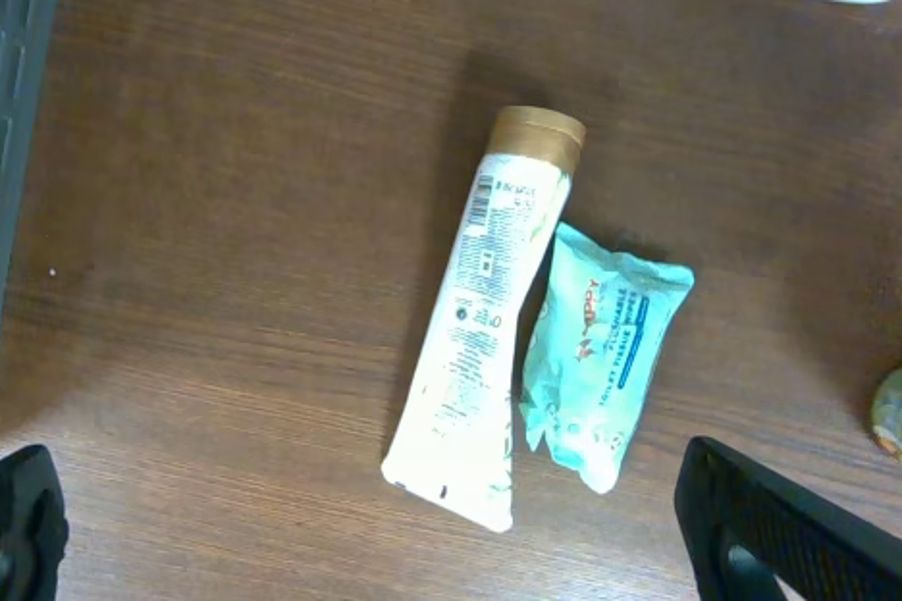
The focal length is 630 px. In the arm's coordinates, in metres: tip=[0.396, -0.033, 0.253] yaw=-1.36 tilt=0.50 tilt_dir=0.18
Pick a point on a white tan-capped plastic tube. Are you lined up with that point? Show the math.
White tan-capped plastic tube: at (451, 449)
Spot straight below the gripper: (366, 333)
Offset right in the image ≈ 0.045 m
Offset up in the image ≈ -0.058 m
Image right, in the arm's axes = (cos(yaw), sin(yaw)) = (cos(-1.36), sin(-1.36)) = (0.209, -0.978)
Image up, in the arm's axes = (-sin(yaw), cos(yaw)) = (0.978, 0.209)
Move = offset right · image right + offset up · image up = 0.045 · (0.209, -0.978) + (-0.058) · (0.978, 0.209) = (-0.047, -0.056) m
New position = tip + move = (0.396, -0.033) + (-0.047, -0.056) = (0.349, -0.089) m
Length of the move = √((-0.047)² + (-0.056)²) = 0.073 m
Lined up (within 0.02 m)? 0.073 ≥ 0.02, so no
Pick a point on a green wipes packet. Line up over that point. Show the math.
Green wipes packet: at (617, 293)
Spot straight below the gripper: (366, 333)
Offset right in the image ≈ 0.129 m
Offset up in the image ≈ 0.024 m
Image right, in the arm's axes = (cos(yaw), sin(yaw)) = (cos(-1.36), sin(-1.36)) = (0.209, -0.978)
Image up, in the arm's axes = (-sin(yaw), cos(yaw)) = (0.978, 0.209)
Move = offset right · image right + offset up · image up = 0.129 · (0.209, -0.978) + 0.024 · (0.978, 0.209) = (0.050, -0.121) m
New position = tip + move = (0.396, -0.033) + (0.050, -0.121) = (0.446, -0.154) m
Length of the move = √(0.050² + (-0.121)²) = 0.131 m
Already lined up (within 0.02 m)? 0.131 ≥ 0.02, so no
